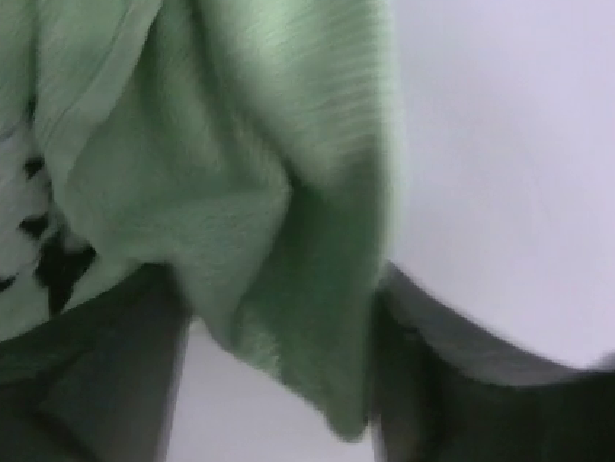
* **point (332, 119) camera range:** 11.7 cm
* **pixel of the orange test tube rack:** No orange test tube rack in this image
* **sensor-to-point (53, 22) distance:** 10.9 cm
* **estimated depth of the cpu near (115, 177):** Cpu not found
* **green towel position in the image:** (181, 57)
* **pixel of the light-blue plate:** No light-blue plate in view
